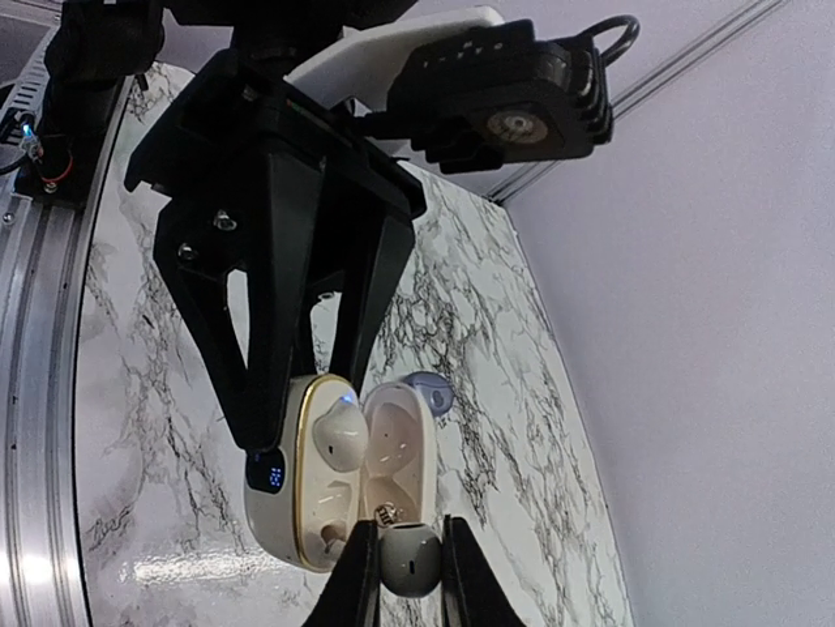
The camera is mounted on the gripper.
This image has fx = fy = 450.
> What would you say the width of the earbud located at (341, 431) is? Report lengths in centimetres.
1.4 cm.
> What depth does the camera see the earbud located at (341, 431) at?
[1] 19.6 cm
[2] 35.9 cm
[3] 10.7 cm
3
